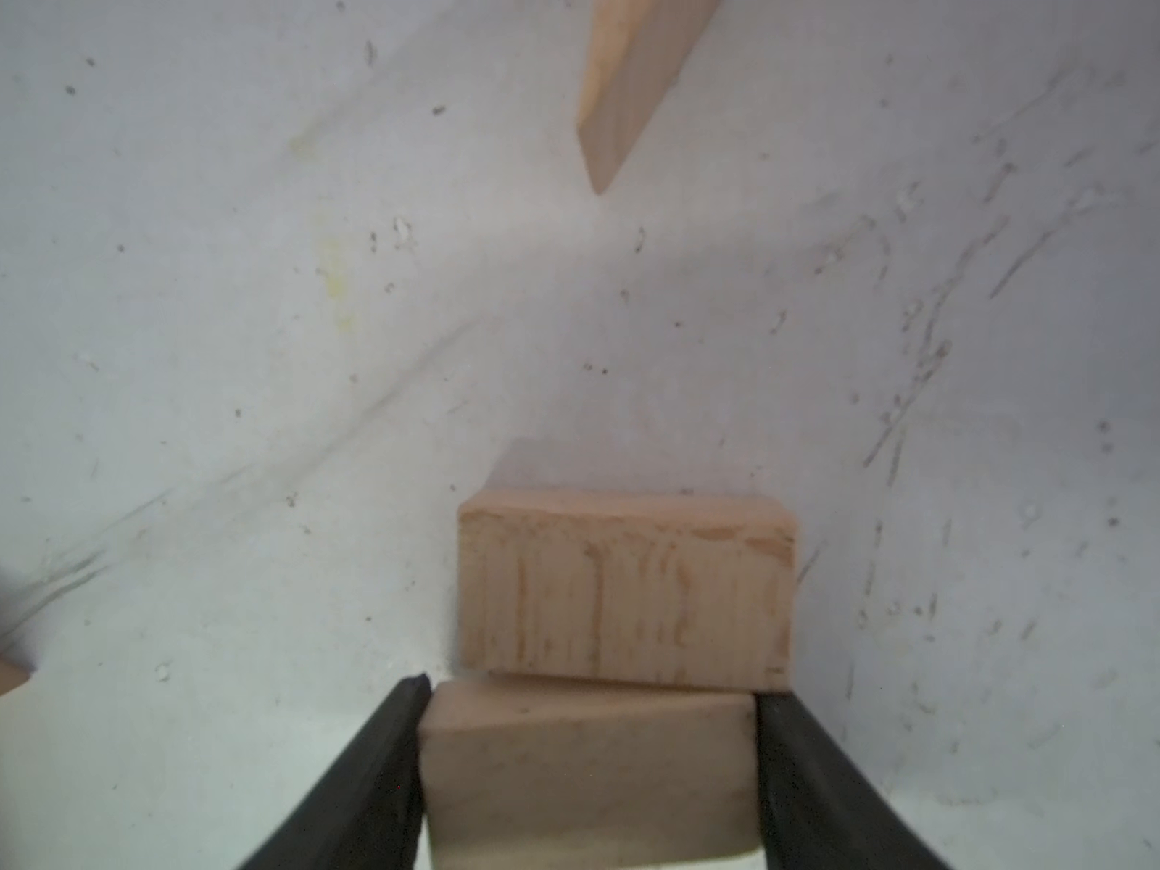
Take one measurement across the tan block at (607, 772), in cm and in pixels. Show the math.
Real size ≈ 5.7 cm
Edges: (420, 772), (757, 772)
Apparent size = 757 − 420 = 337 px
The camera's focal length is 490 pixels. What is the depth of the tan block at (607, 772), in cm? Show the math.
Depth = focal length × real size ÷ apparent size = 490 × 5.7 ÷ 337 = 8.3 cm
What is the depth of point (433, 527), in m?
0.107
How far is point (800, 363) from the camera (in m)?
0.096
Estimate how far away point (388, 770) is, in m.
0.075
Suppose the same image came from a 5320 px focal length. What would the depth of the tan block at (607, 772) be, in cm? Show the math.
Depth = focal length × real size ÷ apparent size = 5320 × 5.7 ÷ 337 = 90.0 cm
